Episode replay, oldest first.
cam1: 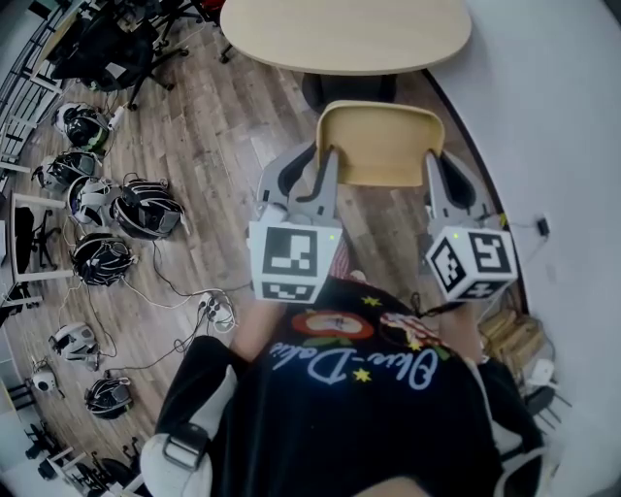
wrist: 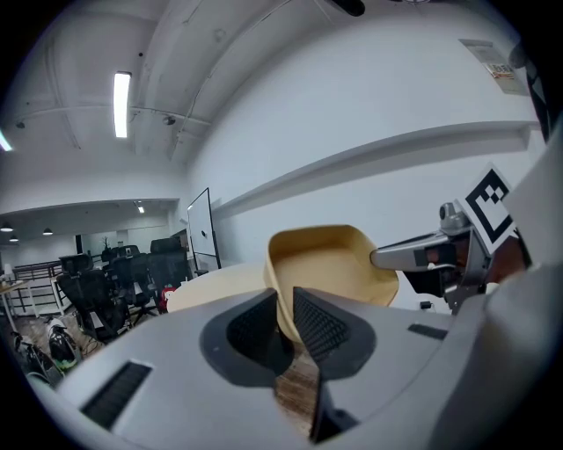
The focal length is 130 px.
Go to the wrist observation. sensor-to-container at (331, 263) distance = 173 millimetres
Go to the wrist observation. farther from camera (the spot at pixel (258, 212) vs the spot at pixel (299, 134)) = the spot at pixel (258, 212)
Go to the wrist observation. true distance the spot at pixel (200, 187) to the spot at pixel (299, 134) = 2129 millimetres
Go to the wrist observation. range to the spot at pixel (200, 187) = 2231 millimetres
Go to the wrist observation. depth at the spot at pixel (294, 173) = 1032 millimetres
